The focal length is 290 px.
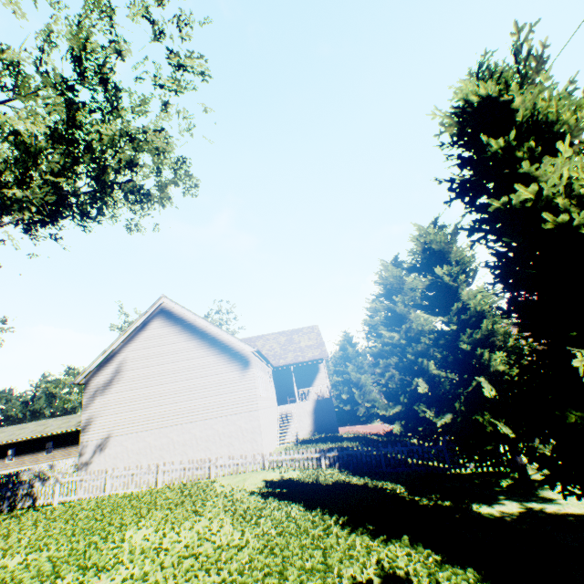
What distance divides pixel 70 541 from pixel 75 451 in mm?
38671

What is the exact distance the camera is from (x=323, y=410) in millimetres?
25625

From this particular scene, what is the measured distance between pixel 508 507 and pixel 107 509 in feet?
45.5

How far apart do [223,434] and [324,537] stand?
1054 centimetres

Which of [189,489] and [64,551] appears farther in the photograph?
[189,489]

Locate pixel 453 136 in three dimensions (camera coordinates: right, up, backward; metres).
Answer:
(4.60, 4.45, -8.34)

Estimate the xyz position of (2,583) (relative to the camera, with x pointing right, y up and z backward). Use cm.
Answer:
(-629, -633, -634)

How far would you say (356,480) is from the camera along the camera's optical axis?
38.2 ft

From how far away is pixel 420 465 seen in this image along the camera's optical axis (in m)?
13.2

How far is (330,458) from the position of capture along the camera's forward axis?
43.8ft

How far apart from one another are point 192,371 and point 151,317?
4.63m

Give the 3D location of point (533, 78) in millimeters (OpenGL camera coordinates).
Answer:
(6296, 5582, -7617)

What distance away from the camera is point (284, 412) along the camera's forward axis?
24.5 meters

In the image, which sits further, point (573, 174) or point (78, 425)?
point (78, 425)

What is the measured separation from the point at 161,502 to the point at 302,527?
6.47m

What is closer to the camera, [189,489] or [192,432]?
[189,489]

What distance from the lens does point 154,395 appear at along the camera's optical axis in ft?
56.2

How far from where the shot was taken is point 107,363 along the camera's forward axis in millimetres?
17922

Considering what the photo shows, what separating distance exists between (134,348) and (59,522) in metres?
9.16

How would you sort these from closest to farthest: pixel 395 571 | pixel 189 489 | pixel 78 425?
pixel 395 571, pixel 189 489, pixel 78 425

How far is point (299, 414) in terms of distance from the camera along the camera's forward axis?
25.6 m

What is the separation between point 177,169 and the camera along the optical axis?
2169 centimetres

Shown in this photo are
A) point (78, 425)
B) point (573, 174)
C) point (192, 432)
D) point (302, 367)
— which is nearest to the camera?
point (573, 174)
